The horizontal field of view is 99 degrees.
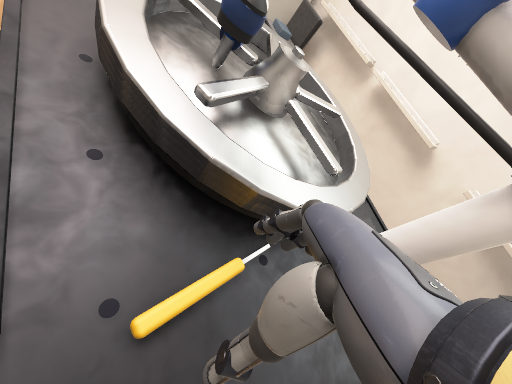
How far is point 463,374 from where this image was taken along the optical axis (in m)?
0.045

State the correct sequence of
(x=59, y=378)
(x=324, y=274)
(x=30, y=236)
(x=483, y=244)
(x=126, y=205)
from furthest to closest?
(x=483, y=244) → (x=126, y=205) → (x=30, y=236) → (x=59, y=378) → (x=324, y=274)

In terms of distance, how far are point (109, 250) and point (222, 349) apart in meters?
0.316

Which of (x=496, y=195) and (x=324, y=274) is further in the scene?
(x=496, y=195)

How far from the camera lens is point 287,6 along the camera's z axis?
2.789m

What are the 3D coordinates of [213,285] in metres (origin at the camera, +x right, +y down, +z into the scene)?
(-0.077, 0.170, 0.401)

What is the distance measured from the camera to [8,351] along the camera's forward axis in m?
0.254

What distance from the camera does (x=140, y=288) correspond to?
1.170 feet

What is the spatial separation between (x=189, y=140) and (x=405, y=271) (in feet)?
1.254

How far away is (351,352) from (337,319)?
10mm

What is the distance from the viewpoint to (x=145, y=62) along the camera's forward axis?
0.424 meters

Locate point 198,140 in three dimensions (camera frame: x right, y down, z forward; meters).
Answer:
(-0.105, -0.094, 0.404)

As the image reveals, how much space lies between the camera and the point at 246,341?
0.382 ft

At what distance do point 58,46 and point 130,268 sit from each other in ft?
1.706

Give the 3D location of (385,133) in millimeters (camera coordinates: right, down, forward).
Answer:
(1359, -614, 2309)

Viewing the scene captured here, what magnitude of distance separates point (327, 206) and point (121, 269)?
363mm

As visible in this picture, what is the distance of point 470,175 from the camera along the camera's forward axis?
1834mm

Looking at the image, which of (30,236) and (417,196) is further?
(417,196)

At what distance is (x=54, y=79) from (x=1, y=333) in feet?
1.474

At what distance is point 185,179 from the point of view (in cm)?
50.9

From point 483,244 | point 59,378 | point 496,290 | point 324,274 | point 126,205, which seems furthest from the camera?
point 496,290

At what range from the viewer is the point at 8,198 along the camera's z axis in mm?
311
